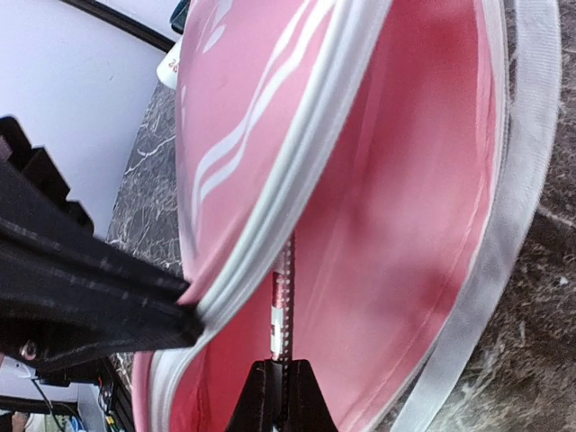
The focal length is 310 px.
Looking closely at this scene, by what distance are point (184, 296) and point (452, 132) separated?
6.72 inches

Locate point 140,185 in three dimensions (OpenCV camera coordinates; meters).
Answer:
(-0.254, -0.056, 0.523)

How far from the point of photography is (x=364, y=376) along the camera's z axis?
157 mm

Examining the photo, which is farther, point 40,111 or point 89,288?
point 40,111

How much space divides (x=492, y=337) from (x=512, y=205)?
0.07 metres

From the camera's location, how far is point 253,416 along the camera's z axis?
2.45 inches

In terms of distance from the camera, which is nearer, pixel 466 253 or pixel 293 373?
pixel 293 373

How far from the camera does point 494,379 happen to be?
0.11m

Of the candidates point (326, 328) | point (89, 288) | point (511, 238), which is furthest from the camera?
point (326, 328)

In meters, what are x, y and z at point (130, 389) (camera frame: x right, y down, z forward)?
(-0.225, 0.259, 0.376)

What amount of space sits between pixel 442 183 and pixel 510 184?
4.0 cm

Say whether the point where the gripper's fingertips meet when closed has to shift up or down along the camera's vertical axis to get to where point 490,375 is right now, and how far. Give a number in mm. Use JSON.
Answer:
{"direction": "down", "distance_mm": 27}

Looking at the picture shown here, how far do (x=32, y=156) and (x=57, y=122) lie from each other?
659 mm

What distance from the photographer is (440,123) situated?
0.16 m

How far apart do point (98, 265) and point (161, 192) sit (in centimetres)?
40.8

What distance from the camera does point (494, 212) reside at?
137 millimetres

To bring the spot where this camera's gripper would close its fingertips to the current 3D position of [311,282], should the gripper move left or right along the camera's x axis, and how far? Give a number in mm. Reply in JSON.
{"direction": "right", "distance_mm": 19}

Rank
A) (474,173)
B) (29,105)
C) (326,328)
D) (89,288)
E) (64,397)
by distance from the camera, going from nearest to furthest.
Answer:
1. (89,288)
2. (474,173)
3. (326,328)
4. (29,105)
5. (64,397)

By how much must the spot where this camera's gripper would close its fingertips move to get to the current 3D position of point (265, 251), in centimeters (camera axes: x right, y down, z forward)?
(-0.3, -4.5, -3.5)

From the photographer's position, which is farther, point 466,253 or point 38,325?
point 466,253

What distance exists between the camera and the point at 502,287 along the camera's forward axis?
0.408 feet

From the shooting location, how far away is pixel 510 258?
4.93 inches

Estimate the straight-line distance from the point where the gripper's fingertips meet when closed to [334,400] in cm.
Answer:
9.6

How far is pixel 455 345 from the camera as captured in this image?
0.436ft

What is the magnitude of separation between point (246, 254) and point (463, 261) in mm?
135

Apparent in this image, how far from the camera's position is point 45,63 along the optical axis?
1.707 ft

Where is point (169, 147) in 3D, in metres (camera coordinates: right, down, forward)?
(-0.179, -0.112, 0.471)
